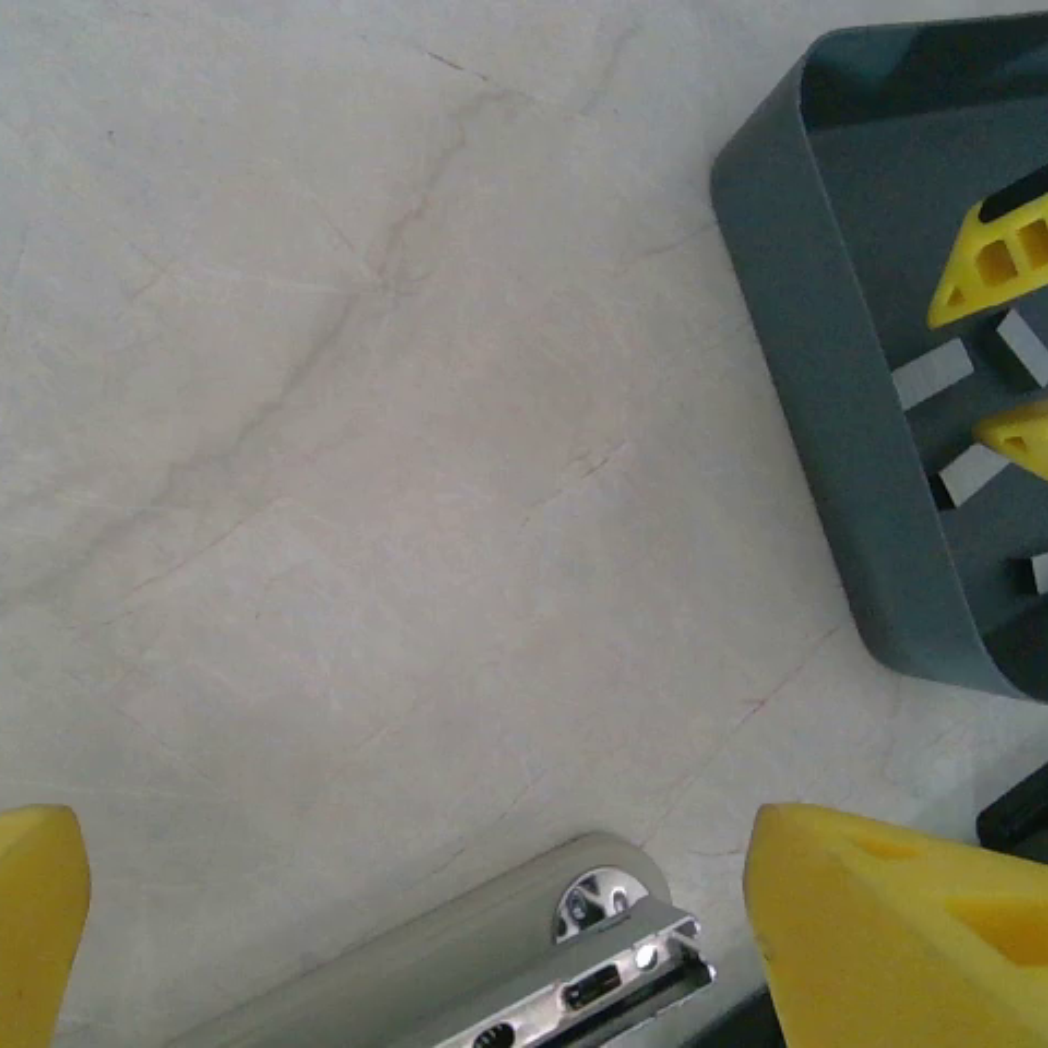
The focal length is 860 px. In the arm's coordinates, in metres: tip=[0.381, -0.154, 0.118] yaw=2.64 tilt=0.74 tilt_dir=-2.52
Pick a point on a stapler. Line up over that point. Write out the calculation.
Stapler: at (422, 990)
Spot straight below the gripper: (245, 777)
Gap right in the picture ~ 0.041 m
Gap up in the picture ~ -0.047 m
Picture right, in the arm's axes = (cos(yaw), sin(yaw)) = (cos(2.64), sin(2.64)) = (-0.877, 0.481)
Picture up, in the arm's axes = (-sin(yaw), cos(yaw)) = (-0.481, -0.877)
Move = gap right * picture right + gap up * picture up = 0.041 * (-0.877, 0.481) + (-0.047) * (-0.481, -0.877) = (-0.013, 0.061) m
New position = tip + move = (0.381, -0.154) + (-0.013, 0.061) = (0.368, -0.093) m
Distance to move = sqrt((-0.013)**2 + 0.061**2) = 0.062 m
Lined up before the move (within 0.02 m)? 0.062 >= 0.02, so no
